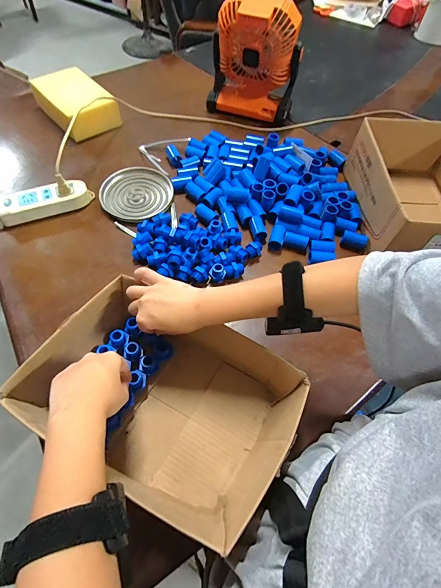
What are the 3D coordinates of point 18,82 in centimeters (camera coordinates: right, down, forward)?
(-73.5, -77.0, 113.8)

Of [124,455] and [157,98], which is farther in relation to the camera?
[157,98]

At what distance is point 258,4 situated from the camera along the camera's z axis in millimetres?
619

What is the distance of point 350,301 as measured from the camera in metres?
0.312

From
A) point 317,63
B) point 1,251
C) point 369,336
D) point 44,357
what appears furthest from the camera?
point 317,63

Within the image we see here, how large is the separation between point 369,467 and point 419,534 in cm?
6.6

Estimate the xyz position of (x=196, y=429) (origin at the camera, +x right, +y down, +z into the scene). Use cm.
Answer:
(-3.2, 18.2, 42.1)

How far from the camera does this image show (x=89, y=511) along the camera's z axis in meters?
0.196

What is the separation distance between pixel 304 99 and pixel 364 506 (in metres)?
1.153

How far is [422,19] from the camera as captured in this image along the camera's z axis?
1.135m

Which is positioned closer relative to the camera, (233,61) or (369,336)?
(369,336)

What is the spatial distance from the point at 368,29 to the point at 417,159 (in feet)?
3.040

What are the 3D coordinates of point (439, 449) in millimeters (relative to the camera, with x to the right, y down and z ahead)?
(149, 105, 212)

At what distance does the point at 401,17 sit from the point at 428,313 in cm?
149.8

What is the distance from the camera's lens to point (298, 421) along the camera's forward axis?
338 mm

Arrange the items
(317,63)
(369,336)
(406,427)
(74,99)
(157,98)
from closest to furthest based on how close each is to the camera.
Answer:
(406,427) → (369,336) → (74,99) → (157,98) → (317,63)

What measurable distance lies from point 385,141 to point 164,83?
618 mm

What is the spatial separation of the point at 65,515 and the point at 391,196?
590 millimetres

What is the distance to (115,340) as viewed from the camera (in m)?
0.446

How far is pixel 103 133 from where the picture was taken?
2.495ft

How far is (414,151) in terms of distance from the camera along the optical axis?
672 millimetres

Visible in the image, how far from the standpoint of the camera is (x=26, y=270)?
54.1cm
